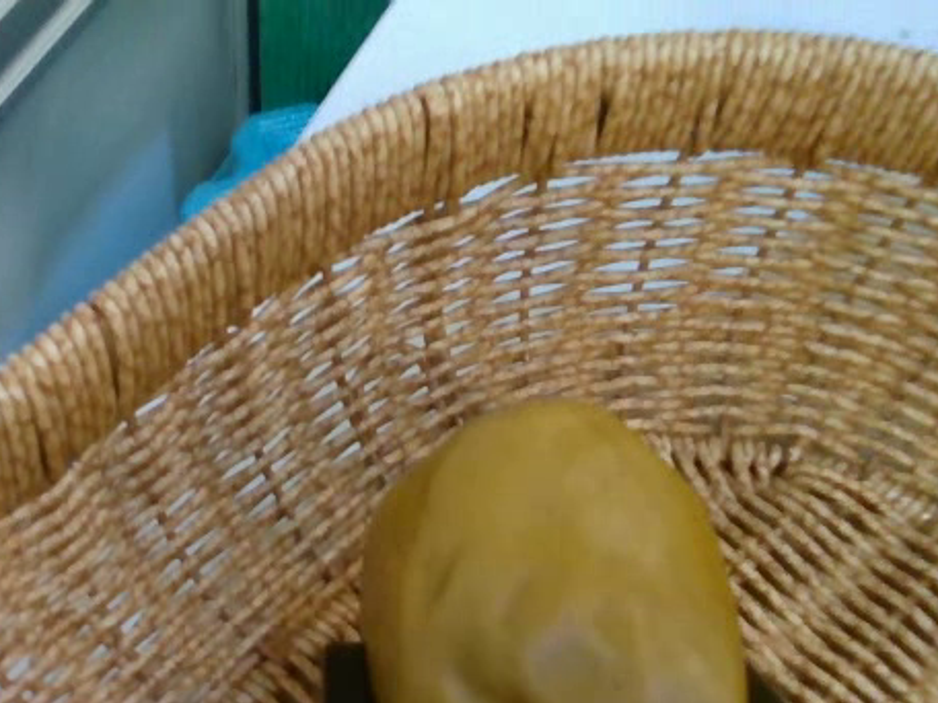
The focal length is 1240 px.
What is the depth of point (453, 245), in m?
0.243
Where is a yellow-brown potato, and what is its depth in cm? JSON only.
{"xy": [552, 615], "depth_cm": 14.8}
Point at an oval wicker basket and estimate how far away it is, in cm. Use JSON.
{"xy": [89, 576], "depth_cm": 22.4}
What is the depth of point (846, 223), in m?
0.250
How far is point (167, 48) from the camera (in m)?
0.652
